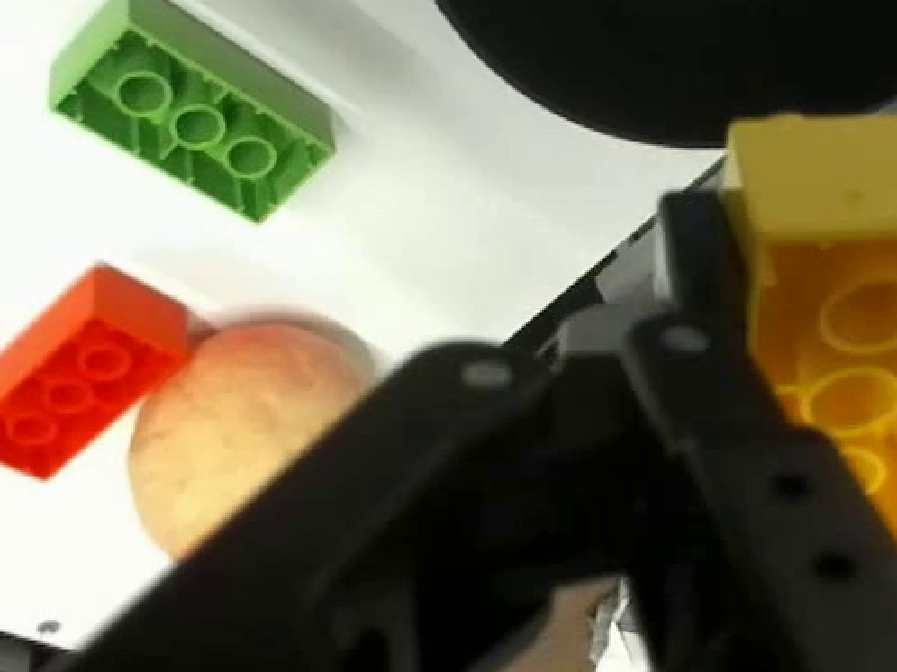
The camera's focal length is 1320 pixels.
Reading the picture as a north-up map, is the green block at [195, 105] further south than the red block at [76, 372]?
Answer:
No.
To move the green block at [195, 105] farther from the middle of the picture, which way would it have to go, right or left?
Answer:
Left.
After the red block at [76, 372] and the yellow block at [896, 186] trade places, the red block at [76, 372] ends up on which side of where it started in the image, right or left?
Answer:
Right.
If image x increased to the left instead, would the x of the yellow block at [896, 186] minus the x of the green block at [195, 105] be positive or negative?
Answer:
Negative.
Applying a synthetic depth-of-field filter focused right near the lens, which would lose less detail, the yellow block at [896, 186] or the green block at [195, 105]?
Answer:
The yellow block.
